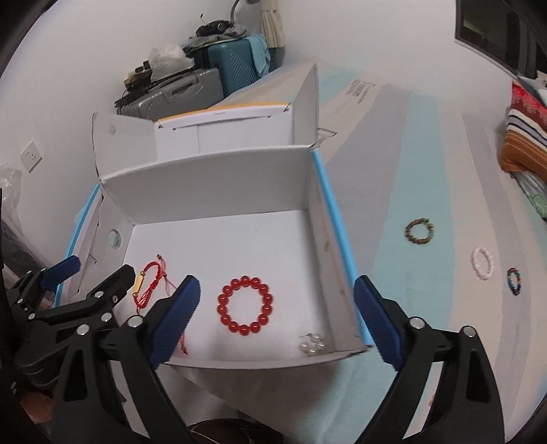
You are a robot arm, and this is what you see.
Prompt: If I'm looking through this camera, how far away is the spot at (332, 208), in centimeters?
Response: Somewhere near 19.4 cm.

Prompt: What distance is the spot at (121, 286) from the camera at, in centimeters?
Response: Its depth is about 11.8 cm.

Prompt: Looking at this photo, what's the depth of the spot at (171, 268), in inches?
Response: That's 11.2 in.

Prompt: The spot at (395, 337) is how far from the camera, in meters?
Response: Approximately 0.062 m.

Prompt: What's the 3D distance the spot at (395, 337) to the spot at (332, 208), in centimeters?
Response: That's roughly 14.4 cm.

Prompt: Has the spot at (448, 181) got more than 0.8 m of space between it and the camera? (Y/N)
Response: N

